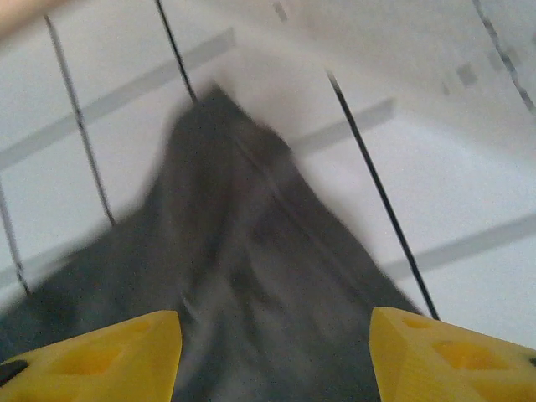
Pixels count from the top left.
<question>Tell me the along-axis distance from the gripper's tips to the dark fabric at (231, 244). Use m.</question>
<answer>~0.132 metres.</answer>
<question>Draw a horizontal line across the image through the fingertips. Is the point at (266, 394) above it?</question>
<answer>No.</answer>
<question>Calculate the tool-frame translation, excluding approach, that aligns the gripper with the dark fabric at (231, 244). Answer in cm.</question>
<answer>Left 2.8 centimetres, down 6.0 centimetres.</answer>
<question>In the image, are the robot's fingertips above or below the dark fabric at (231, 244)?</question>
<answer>Below.</answer>
